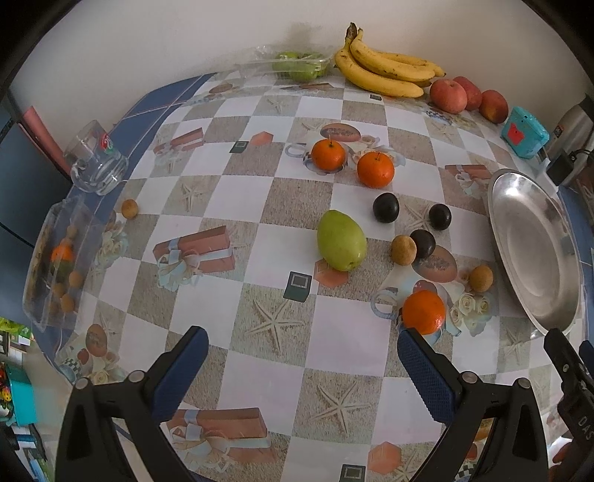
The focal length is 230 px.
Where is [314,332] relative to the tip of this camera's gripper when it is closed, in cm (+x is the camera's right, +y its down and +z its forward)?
(1.1, 2.5, 5.2)

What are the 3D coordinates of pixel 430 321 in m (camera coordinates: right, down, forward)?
(0.100, 0.047, 0.152)

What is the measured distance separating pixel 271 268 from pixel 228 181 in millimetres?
124

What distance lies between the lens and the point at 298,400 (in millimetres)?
162

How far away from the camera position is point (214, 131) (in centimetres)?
28.8

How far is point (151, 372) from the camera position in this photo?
6.5 cm

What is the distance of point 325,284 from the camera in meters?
0.197

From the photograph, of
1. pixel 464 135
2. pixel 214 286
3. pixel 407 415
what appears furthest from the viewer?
pixel 464 135

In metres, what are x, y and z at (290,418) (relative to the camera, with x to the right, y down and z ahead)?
(-0.009, 0.129, 0.156)

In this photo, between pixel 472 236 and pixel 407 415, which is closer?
pixel 407 415

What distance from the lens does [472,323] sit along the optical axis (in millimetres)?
172

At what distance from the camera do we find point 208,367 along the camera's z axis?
6.89 inches

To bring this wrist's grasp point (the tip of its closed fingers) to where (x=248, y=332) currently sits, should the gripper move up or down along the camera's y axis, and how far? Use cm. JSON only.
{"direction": "down", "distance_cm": 2.7}

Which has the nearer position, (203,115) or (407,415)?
(407,415)

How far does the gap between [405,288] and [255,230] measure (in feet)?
0.502

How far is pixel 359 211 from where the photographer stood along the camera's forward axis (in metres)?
0.222

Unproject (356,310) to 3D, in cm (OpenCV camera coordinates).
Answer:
(4.7, 4.2, 18.6)

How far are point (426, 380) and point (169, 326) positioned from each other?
0.703 feet

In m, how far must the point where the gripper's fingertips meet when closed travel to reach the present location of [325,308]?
0.062

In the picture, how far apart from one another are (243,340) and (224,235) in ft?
0.347

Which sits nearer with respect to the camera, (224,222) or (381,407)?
(381,407)

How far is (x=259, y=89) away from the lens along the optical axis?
1.083ft

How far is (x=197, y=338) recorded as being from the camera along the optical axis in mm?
95

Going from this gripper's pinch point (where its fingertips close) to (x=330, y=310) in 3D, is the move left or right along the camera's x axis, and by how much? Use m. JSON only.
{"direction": "right", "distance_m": 0.025}

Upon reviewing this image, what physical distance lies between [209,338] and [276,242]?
10.9cm

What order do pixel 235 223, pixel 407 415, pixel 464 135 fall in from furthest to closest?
pixel 464 135
pixel 235 223
pixel 407 415

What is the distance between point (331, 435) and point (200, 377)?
0.409ft
